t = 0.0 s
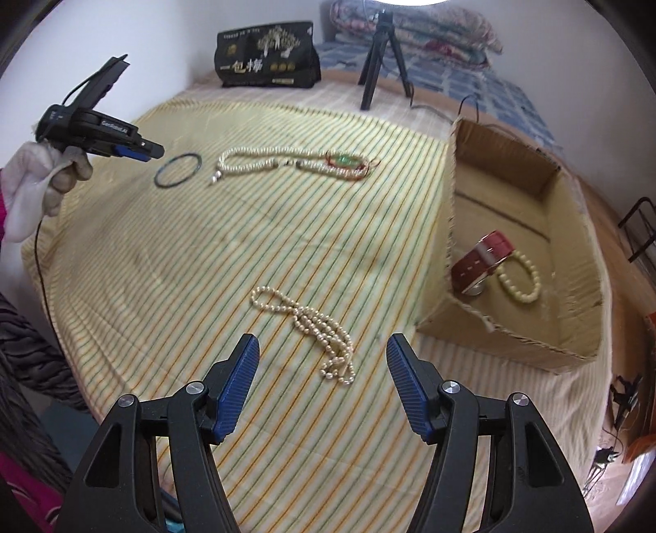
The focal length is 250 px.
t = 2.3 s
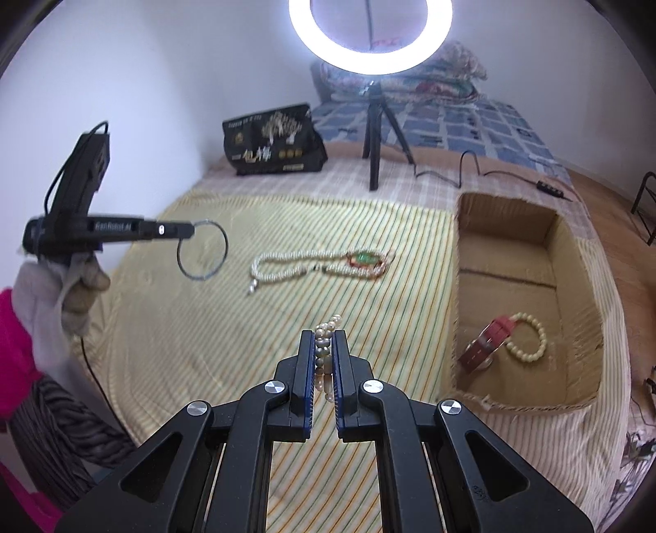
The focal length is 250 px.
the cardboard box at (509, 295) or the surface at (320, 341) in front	the surface at (320, 341)
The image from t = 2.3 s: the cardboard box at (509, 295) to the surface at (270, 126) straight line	534 mm
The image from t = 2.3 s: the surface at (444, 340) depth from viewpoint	234 mm
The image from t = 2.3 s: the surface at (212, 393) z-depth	243 mm
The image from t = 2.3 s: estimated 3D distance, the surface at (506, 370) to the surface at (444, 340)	79 mm
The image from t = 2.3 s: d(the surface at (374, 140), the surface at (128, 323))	538 mm
